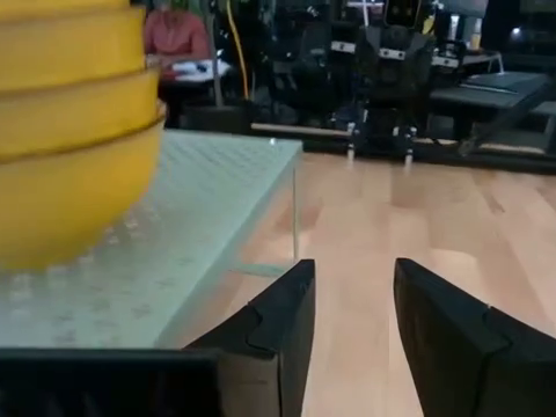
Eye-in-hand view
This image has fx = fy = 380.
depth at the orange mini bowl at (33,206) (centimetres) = 12
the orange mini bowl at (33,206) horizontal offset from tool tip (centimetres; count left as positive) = +10
